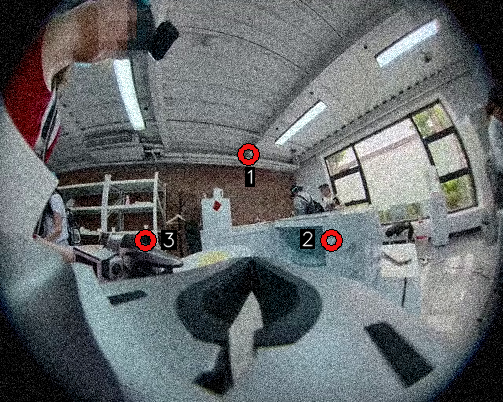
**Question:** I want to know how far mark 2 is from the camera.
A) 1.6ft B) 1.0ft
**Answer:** B

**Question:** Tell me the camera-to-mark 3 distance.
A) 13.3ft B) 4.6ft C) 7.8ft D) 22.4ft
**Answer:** B

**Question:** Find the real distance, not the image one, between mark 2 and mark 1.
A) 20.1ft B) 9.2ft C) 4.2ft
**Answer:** B

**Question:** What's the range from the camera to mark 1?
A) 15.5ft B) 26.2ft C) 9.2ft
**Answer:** C

